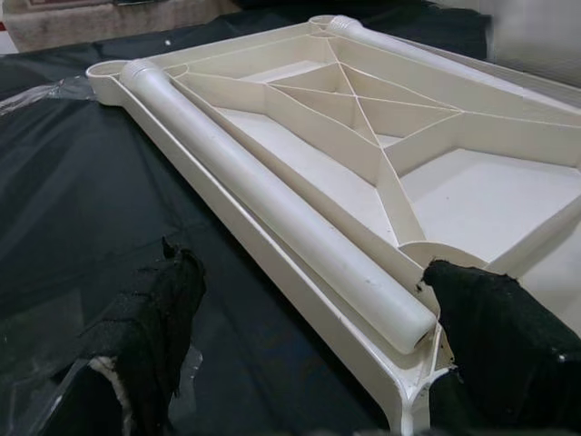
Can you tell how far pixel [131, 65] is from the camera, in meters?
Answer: 0.400
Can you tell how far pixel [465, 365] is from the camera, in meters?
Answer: 0.083
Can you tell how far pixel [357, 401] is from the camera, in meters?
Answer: 0.172
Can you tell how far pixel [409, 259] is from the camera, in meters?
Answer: 0.186
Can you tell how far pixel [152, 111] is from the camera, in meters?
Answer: 0.345
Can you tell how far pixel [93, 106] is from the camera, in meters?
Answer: 0.426
